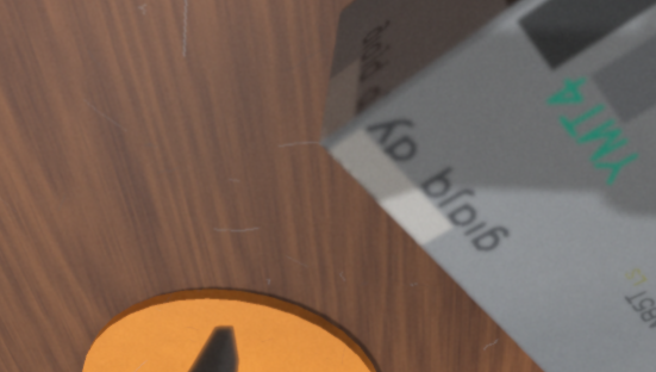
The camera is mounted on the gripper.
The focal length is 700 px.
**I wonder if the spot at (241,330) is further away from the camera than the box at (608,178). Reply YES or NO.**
YES

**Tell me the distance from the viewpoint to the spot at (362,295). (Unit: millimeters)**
approx. 197 mm

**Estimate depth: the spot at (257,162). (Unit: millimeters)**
approx. 174 mm

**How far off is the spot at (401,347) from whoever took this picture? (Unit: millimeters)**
approx. 209 mm

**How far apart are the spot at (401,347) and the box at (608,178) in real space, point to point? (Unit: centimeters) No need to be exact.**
approx. 12 cm

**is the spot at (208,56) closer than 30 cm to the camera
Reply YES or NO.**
YES

